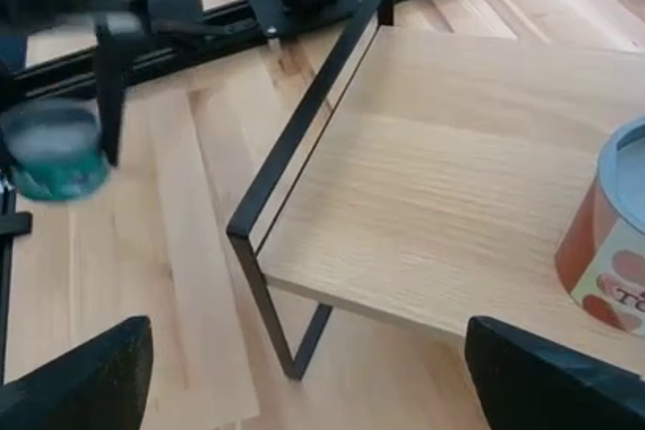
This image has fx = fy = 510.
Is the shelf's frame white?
No, it's black.
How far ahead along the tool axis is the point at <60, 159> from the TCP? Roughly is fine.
200mm
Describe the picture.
A robot's wrist camera looks down at a small wooden shelf with a black metal frame on a wooden surface, with a red can with a blue rim on the shelf and a blurry teal can held by another black gripper at the upper left.
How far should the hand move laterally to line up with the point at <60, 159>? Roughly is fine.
132mm left
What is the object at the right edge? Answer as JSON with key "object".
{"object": "red can with a blue rim"}
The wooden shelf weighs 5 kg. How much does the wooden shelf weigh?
5 kg
